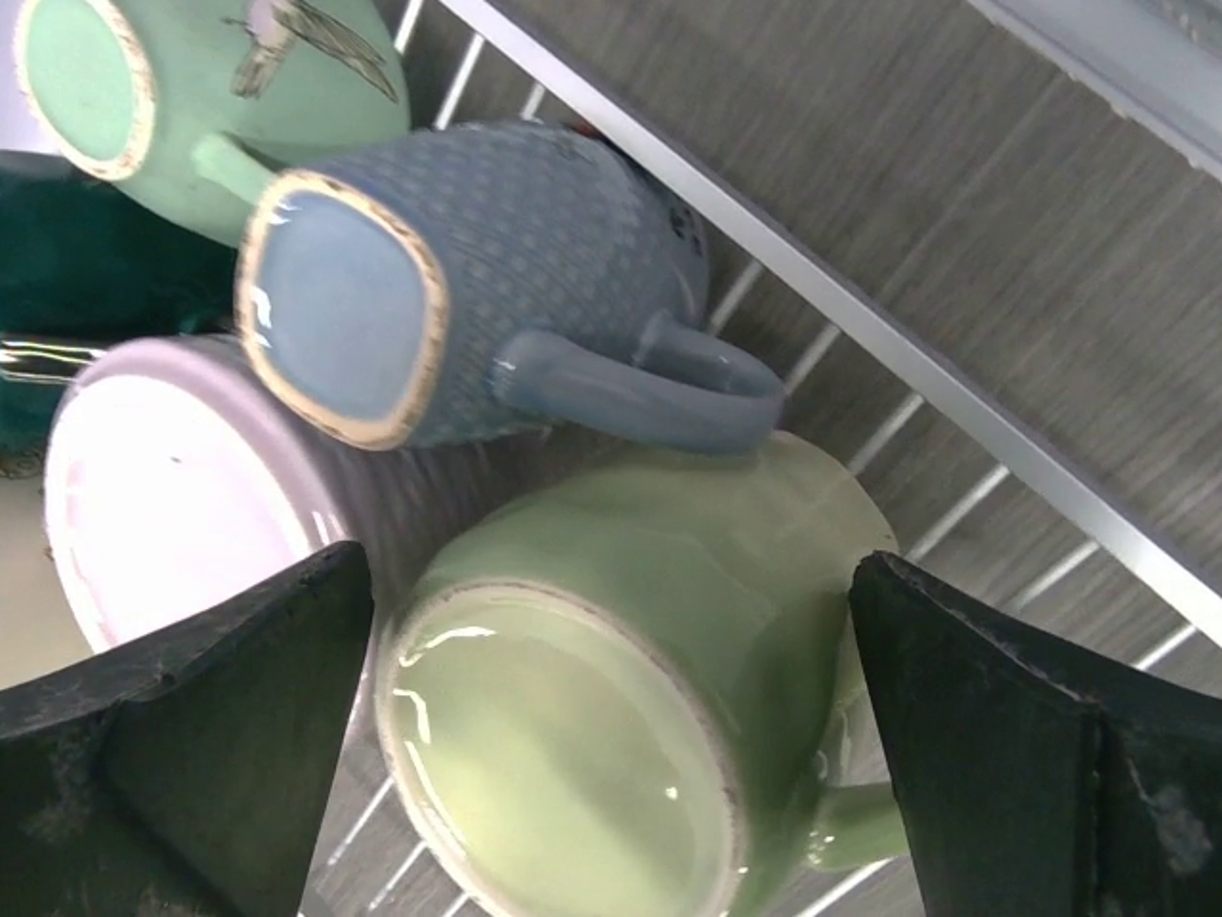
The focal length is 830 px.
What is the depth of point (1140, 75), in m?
0.210
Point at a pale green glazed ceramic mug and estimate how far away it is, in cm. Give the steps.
Location: (193, 94)
Endpoints: (42, 123), (407, 123)
Apparent size = 407 - 42 = 365 px
True size ≈ 8.7 cm
Depth = focal length × true size / apparent size = 830 × 8.7 / 365 = 19.8 cm
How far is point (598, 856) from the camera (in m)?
0.133
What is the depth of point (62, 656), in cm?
23.9
